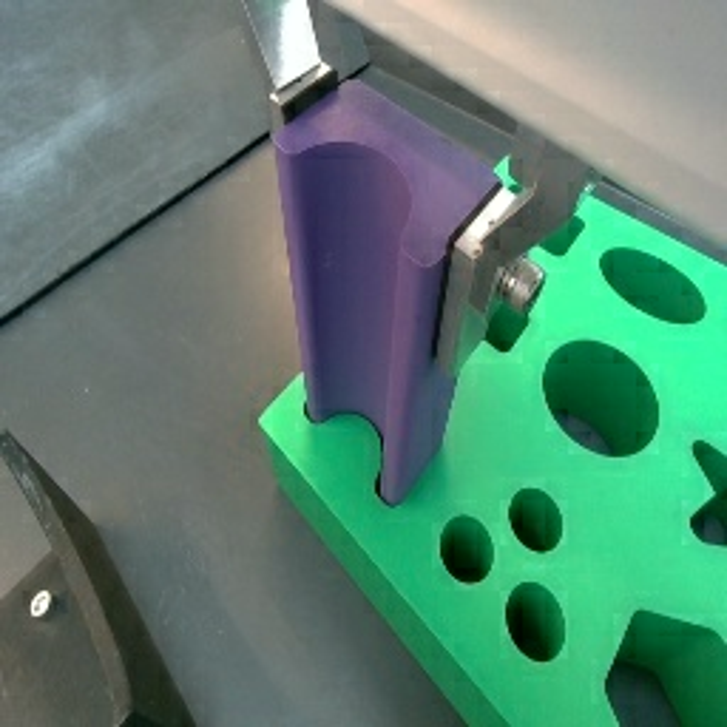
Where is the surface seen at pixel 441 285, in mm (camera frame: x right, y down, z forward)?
(22, -15, 112)

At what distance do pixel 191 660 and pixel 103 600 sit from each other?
2.15 inches

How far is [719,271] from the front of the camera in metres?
0.248

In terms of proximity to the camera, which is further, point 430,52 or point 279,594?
point 279,594

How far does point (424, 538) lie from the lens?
18.6 cm

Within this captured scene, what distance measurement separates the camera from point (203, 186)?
41.1cm

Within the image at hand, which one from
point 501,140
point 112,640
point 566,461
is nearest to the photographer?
point 112,640

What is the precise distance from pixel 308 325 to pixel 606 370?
0.547 feet

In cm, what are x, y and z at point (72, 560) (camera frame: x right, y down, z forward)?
(-11.8, 6.2, 18.3)

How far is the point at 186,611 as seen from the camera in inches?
8.92

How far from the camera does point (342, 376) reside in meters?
0.190

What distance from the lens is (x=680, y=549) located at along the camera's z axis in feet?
0.578

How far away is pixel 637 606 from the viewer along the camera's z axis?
0.167 meters

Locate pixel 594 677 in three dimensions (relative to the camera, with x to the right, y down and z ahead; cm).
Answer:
(8.6, 8.4, 15.7)

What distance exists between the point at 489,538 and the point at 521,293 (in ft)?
0.339

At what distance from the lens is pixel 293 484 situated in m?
0.224

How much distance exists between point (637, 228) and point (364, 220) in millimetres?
218

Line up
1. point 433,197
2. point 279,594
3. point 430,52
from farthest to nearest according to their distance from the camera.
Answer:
point 279,594 → point 433,197 → point 430,52

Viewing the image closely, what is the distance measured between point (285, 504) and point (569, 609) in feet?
0.485

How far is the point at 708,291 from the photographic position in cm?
24.1

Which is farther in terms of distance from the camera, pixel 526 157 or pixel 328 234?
pixel 328 234

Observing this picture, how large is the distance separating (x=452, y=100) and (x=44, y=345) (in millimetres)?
407

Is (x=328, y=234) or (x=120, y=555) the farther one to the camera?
(x=120, y=555)
